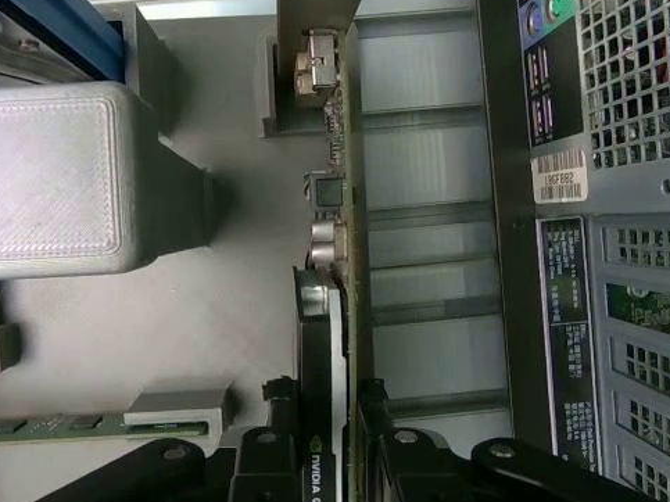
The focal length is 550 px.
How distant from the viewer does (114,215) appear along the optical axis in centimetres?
7.8

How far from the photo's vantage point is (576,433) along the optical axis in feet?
0.726

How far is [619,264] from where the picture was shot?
200mm

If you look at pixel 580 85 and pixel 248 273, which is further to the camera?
pixel 248 273

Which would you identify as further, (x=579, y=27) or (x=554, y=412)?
(x=554, y=412)

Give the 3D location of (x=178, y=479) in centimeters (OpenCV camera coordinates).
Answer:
(-2.7, 3.9, 9.4)

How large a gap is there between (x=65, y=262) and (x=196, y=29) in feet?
0.542

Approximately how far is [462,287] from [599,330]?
53mm

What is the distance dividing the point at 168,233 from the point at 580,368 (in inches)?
6.95

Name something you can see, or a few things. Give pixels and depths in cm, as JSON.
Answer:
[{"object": "gpu", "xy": [340, 239], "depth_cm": 15.2}, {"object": "grey holder tray", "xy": [207, 307], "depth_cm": 22.1}, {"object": "grey printed block", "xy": [39, 176], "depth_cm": 7.6}]

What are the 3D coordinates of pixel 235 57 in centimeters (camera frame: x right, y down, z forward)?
(-4.1, -7.9, 21.6)

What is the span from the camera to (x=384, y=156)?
0.228m

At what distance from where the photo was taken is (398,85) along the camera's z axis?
226 millimetres

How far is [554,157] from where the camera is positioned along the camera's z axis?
0.642 feet

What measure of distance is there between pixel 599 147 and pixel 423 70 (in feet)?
0.278

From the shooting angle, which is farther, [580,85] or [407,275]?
[407,275]

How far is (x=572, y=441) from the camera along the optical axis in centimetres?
22.1

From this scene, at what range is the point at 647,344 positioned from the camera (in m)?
0.189
